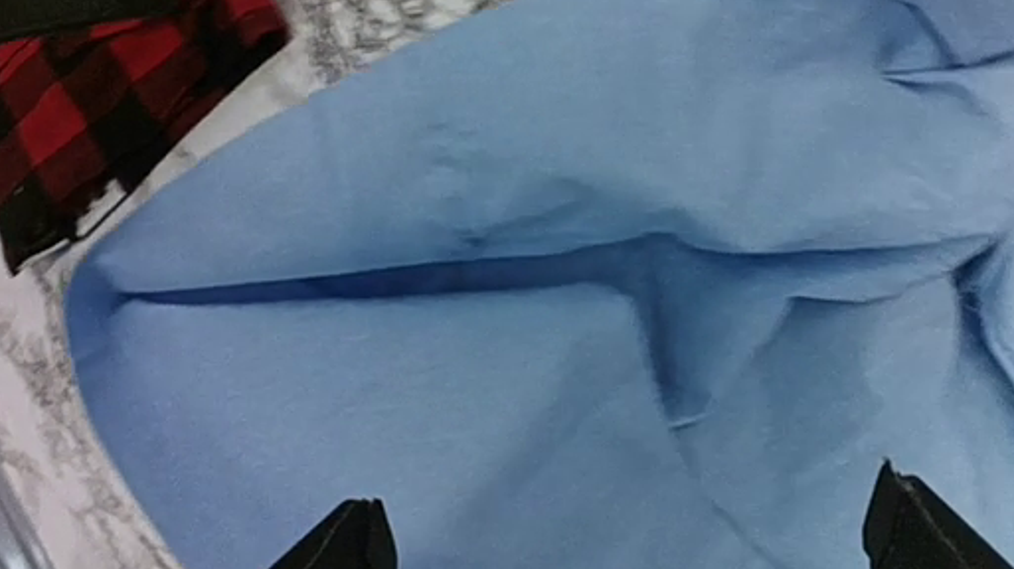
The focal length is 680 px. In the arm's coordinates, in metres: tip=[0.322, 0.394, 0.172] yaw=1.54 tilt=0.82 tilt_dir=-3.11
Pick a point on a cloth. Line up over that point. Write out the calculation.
Cloth: at (91, 105)
Going straight down, the gripper lands at: (641, 483)
Offset right in the image ≈ -0.288 m
Offset up in the image ≈ 0.168 m
Image right, in the arm's axes = (cos(yaw), sin(yaw)) = (cos(1.54), sin(1.54)) = (0.031, 1.000)
Image up, in the arm's axes = (-sin(yaw), cos(yaw)) = (-1.000, 0.031)
Move = offset right * image right + offset up * image up = -0.288 * (0.031, 1.000) + 0.168 * (-1.000, 0.031) = (-0.177, -0.283) m
New position = tip + move = (0.322, 0.394) + (-0.177, -0.283) = (0.145, 0.111) m
Distance to move = sqrt((-0.177)^2 + (-0.283)^2) = 0.334 m
Lined up already (within 0.02 m)? 0.334 >= 0.02, so no
